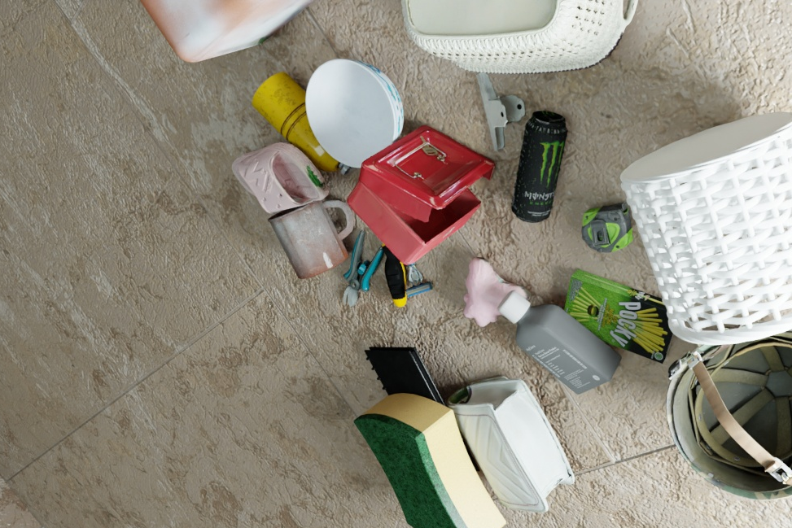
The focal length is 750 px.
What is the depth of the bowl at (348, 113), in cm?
101.4
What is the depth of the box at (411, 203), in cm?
98.7
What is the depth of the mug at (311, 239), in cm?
116.0
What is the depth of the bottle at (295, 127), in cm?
107.9
